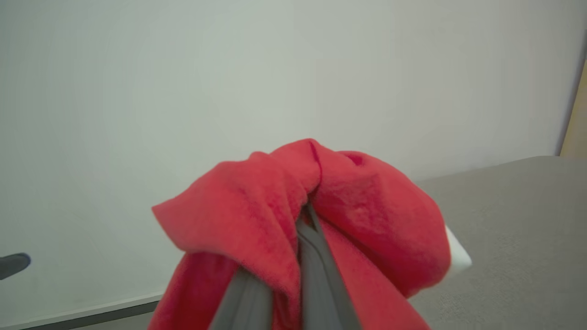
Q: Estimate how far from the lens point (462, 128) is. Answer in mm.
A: The camera is 745 mm from point (462, 128).
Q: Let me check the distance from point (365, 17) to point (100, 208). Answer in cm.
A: approx 87.8 cm
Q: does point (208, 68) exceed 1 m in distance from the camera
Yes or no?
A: no
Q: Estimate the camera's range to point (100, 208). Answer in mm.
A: I'd estimate 593 mm.
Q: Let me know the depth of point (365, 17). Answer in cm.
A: Around 57.0 cm.
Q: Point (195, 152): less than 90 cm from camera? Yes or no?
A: yes
